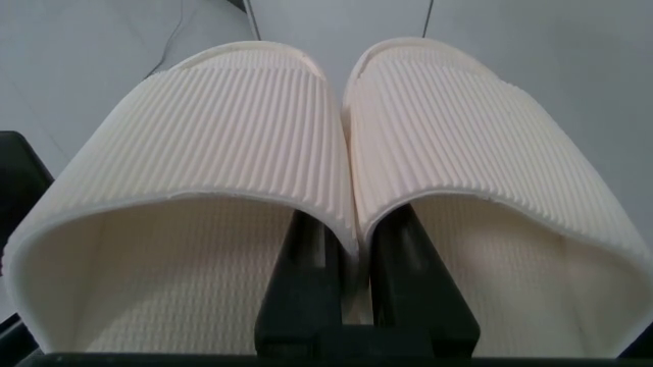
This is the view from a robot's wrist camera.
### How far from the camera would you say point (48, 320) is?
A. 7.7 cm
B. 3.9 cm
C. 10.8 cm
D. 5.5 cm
C

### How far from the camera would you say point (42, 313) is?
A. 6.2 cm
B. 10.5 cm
B

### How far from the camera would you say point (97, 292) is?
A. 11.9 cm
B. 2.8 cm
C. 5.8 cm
A

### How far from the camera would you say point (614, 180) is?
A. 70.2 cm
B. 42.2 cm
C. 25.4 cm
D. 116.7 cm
C

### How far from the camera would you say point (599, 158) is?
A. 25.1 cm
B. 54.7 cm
A

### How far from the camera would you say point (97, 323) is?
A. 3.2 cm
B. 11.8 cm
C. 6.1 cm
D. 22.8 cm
B

